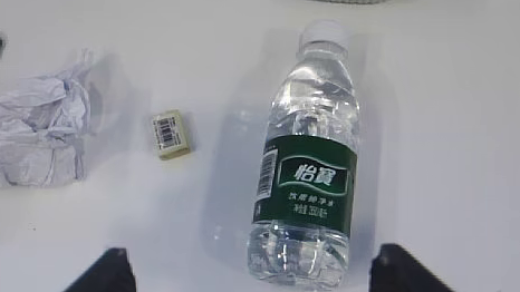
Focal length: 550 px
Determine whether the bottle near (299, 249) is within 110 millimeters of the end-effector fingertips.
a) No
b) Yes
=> a
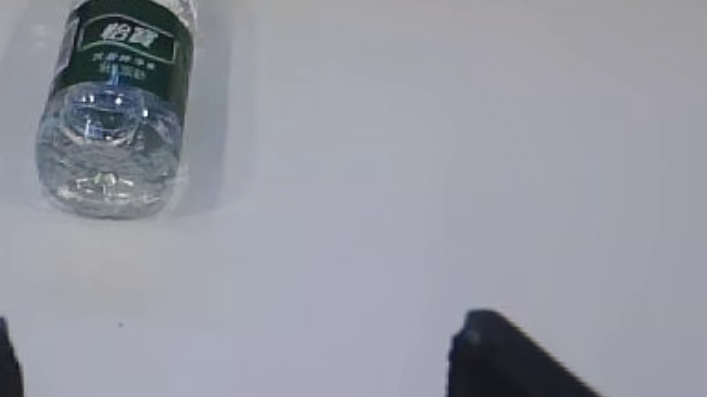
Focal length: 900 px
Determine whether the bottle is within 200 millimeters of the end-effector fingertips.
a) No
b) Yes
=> a
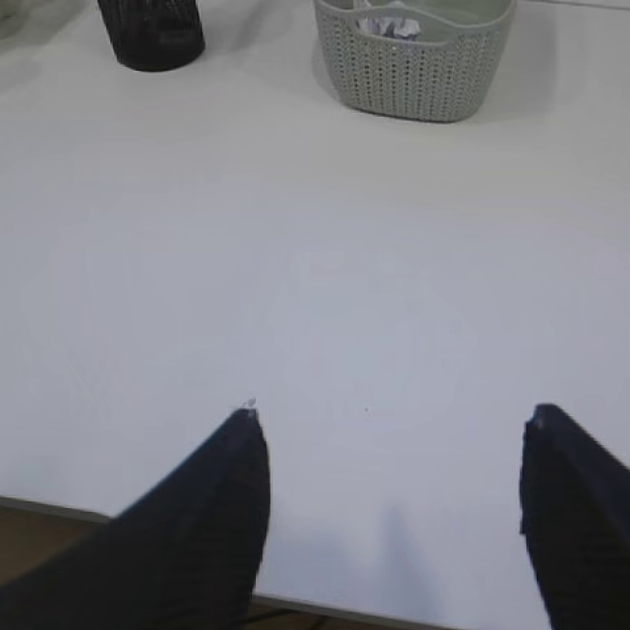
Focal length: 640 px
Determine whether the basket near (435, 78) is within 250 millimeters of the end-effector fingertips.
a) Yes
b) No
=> b
